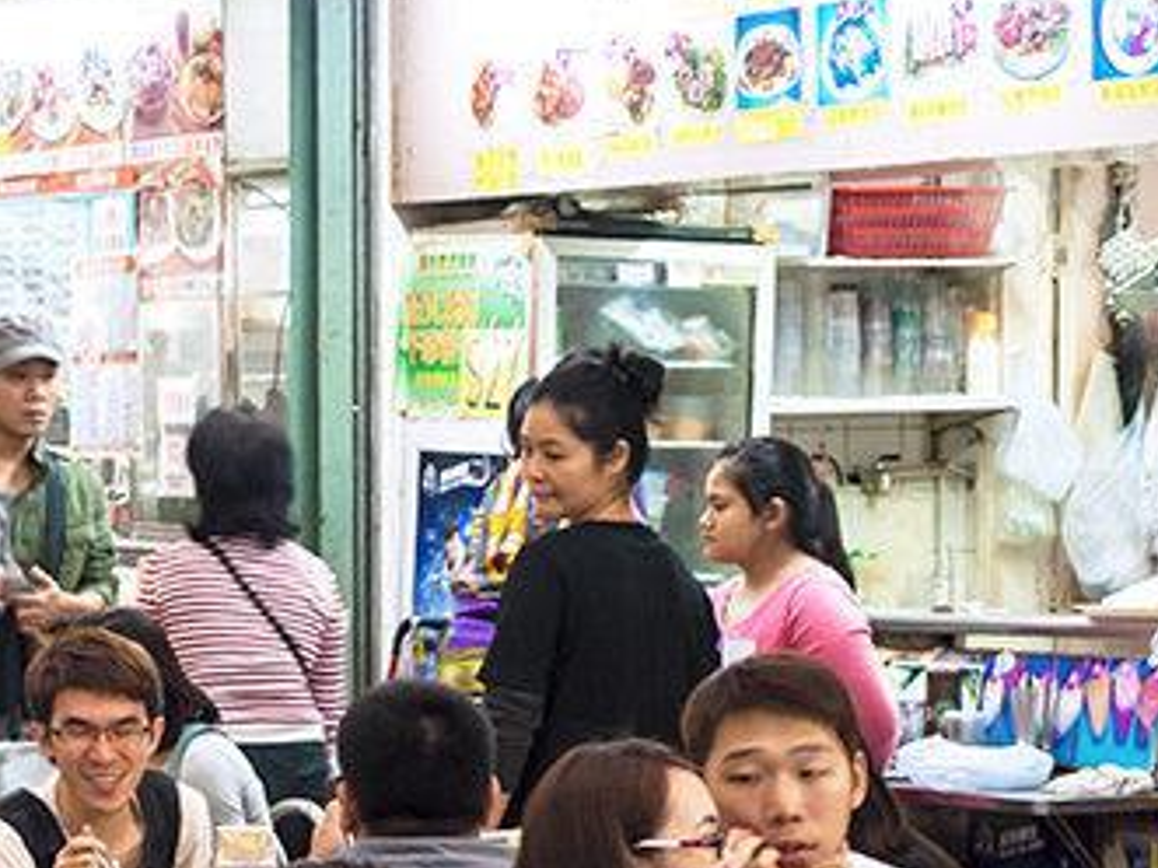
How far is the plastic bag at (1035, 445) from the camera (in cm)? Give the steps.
Edges: (1062, 410), (1022, 491)
True size ≈ 29.2 cm
Size in the image = √((1062 - 1022)² + (491 - 410)²) = 90 px
Focal length ≈ 3190 px
Distance from the camera = focal length · true size / size in the image = 3190 · 29.2 / 90 = 1035.0 cm
